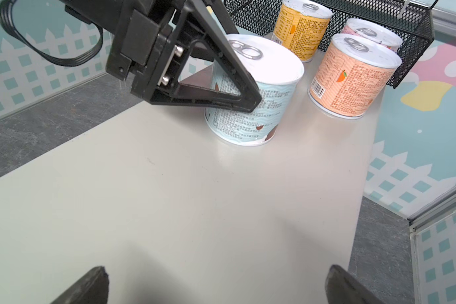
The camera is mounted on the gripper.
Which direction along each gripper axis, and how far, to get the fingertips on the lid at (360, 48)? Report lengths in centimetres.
16.6 centimeters right, 7.5 centimeters up and 21.3 centimeters forward

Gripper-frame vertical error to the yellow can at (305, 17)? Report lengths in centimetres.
10.7 centimeters up

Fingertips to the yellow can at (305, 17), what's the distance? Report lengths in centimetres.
33.2 centimeters

